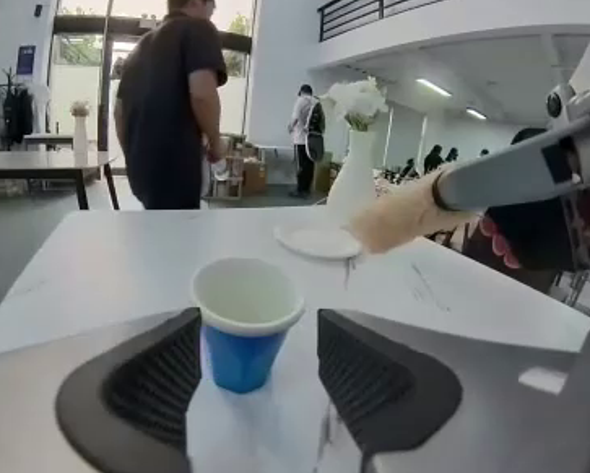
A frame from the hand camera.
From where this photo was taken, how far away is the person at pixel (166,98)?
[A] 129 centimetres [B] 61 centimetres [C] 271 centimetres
[B] 61 centimetres
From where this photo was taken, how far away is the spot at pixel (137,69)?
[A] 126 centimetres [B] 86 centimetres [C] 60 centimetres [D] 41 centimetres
[C] 60 centimetres
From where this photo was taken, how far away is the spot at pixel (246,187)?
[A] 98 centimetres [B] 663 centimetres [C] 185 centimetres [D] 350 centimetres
[D] 350 centimetres
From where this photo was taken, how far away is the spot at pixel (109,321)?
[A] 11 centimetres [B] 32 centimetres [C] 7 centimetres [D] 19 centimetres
[D] 19 centimetres
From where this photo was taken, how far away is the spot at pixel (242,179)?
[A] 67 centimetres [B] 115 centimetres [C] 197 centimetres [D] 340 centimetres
[D] 340 centimetres
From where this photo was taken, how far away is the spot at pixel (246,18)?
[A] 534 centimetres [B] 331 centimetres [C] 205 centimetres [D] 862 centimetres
[B] 331 centimetres
